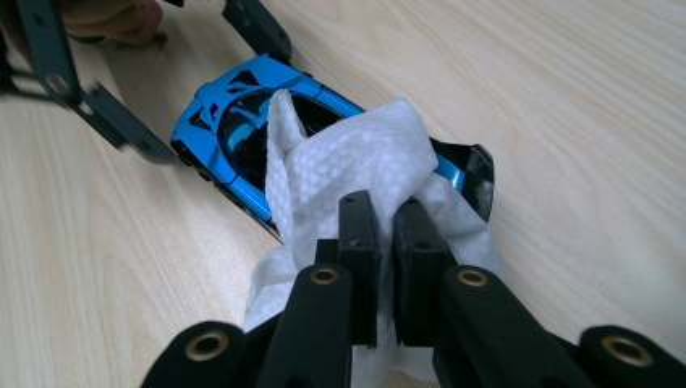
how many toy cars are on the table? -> There is one toy car on the table.
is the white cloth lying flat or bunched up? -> The white cloth is bunched up.
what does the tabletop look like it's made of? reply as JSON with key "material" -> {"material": "wood or wood-look laminate"}
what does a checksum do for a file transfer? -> It lets you check that the file arrived without being corrupted.
What's the distance from my viewpoint to the surface at x=44, y=220 (cm)? -> 17.8
How much distance separates the camera from the blue toy car at x=235, y=122 (cm)? -> 15.7
ok so the surface at x=220, y=183 and the white wipe at x=364, y=173, which one is further away from the camera in this shot -> surface at x=220, y=183
